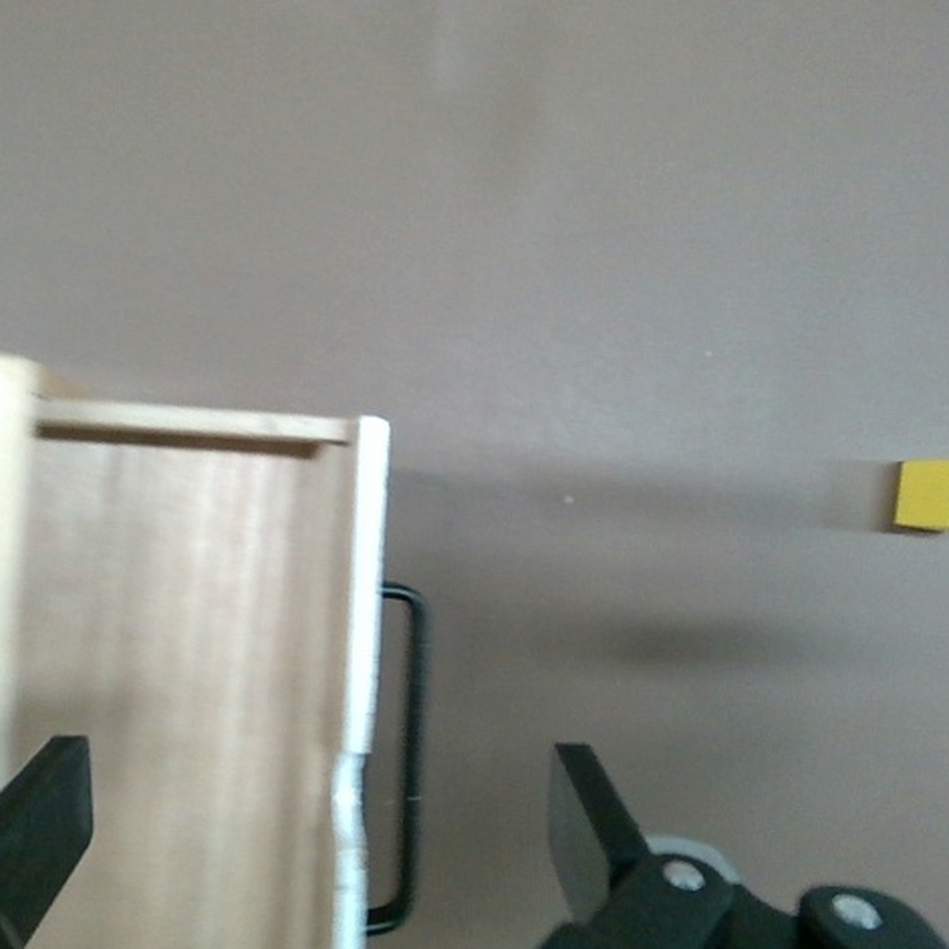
**Question:** Measure how far the handle at (385,917) is from the gripper's fingertips.
[A] 113.5 centimeters
[B] 25.4 centimeters
[C] 68.9 centimeters
[D] 41.8 centimeters
**Answer:** [D]

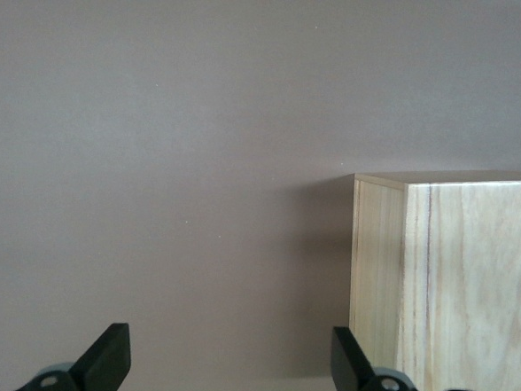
**Question:** Measure how far the block at (441,287) is from the gripper's fingertips.
[A] 4.9 centimeters
[B] 9.7 centimeters
[C] 19.2 centimeters
[D] 37.9 centimeters
**Answer:** [D]

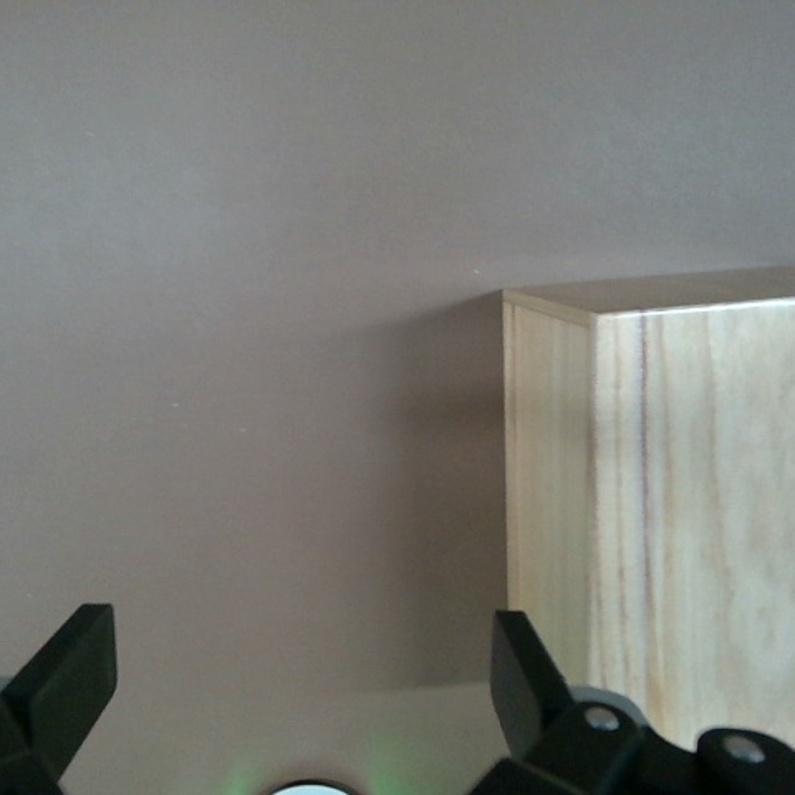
**Question:** Measure how far the block at (688,413) is from the gripper's fingertips.
[A] 52.4 centimeters
[B] 19.8 centimeters
[C] 85.3 centimeters
[D] 32.2 centimeters
**Answer:** [D]

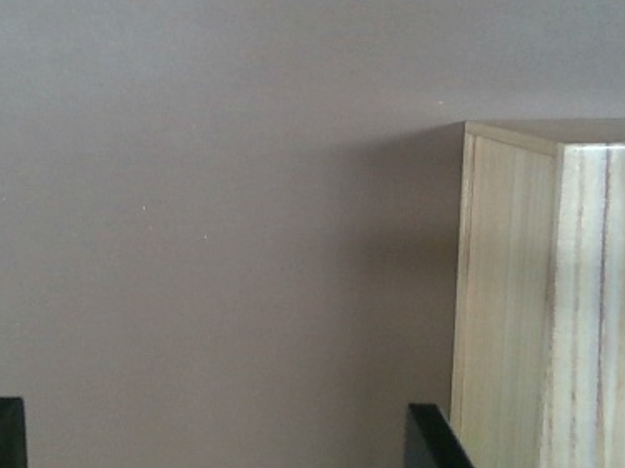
**Question:** Measure how far the block at (620,377) is from the gripper's fingertips.
[A] 3.5 centimeters
[B] 37.4 centimeters
[C] 7.8 centimeters
[D] 17.1 centimeters
**Answer:** [B]

